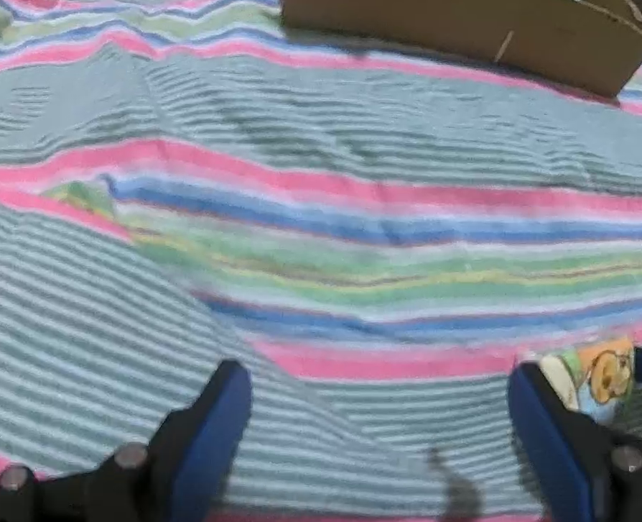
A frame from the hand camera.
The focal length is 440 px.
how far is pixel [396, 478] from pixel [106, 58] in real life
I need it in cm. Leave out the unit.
24.6
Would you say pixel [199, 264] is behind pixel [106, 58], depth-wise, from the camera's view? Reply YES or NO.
NO
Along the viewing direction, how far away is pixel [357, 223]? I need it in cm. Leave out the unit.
19.4
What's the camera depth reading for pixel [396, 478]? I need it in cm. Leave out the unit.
14.0
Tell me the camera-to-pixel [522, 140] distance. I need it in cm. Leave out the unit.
21.5
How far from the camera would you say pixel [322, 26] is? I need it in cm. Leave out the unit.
24.8
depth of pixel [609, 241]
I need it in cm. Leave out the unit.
21.6
